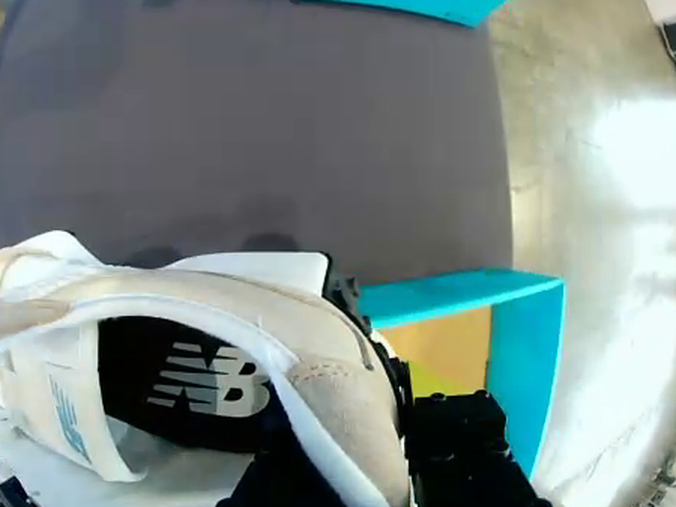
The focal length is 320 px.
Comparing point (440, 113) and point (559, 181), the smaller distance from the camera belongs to point (440, 113).
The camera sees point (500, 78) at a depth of 127 cm.
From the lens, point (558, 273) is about 149 cm away.
